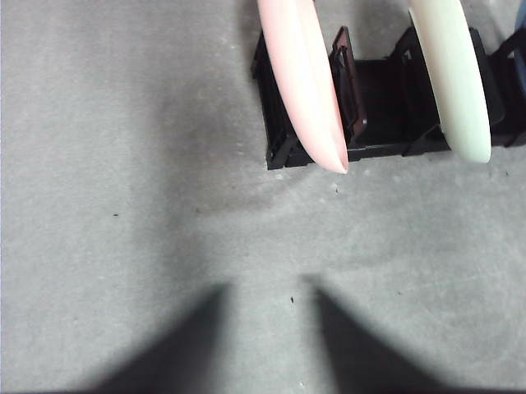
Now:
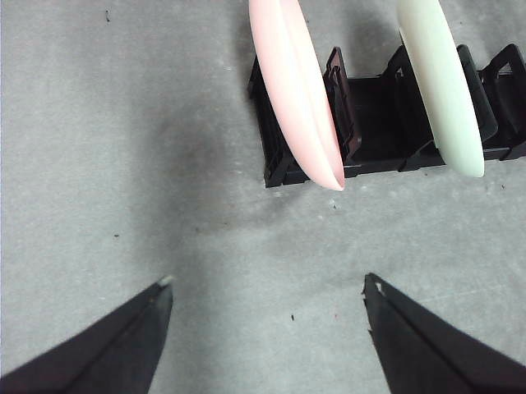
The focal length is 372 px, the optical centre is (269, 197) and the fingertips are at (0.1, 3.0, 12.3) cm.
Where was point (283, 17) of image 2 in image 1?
out of view
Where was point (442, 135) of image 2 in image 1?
[449, 121]
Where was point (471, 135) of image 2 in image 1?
[479, 120]
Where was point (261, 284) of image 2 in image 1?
[261, 266]
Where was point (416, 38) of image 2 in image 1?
[427, 19]
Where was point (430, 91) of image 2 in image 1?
[439, 74]
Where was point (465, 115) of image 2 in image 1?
[474, 99]
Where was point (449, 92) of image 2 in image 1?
[459, 75]
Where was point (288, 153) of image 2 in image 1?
[292, 135]
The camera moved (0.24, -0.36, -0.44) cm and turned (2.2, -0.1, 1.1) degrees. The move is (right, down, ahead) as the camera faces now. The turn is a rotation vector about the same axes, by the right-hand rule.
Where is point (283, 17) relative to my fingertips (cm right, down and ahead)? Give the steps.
In image 1: out of view, so can't triangulate
Depth by eye: about 24.6 cm
Right of the camera = (x - centre x) * depth / focal length = (283 - 269) * 24.6 / 372 = 0.9 cm
Down from the camera = (y - centre y) * depth / focal length = (17 - 197) * 24.6 / 372 = -11.9 cm
Offset = (right, down, depth) - fingertips = (0.9, -11.9, 24.6) - (0.1, 3.0, 12.3) = (0.8, -14.9, 12.3) cm
Would the fingertips close on that exact spot? no
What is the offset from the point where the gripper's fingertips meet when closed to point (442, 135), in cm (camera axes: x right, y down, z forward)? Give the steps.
In image 1: (449, 121)
Lens distortion: small
With the camera's turn undone = (449, 121) rotated by (-2.2, 0.1, -1.1) degrees = (447, 132)
Parallax in x = 447 - 442 = 5 px, too small to triangulate
Depth by eye: about 31.6 cm
Right of the camera = (x - centre x) * depth / focal length = (442 - 269) * 31.6 / 372 = 14.7 cm
Down from the camera = (y - centre y) * depth / focal length = (135 - 197) * 31.6 / 372 = -5.3 cm
Offset = (right, down, depth) - fingertips = (14.7, -5.3, 31.6) - (0.1, 3.0, 12.3) = (14.6, -8.3, 19.3) cm
Would the fingertips close on that exact spot? no
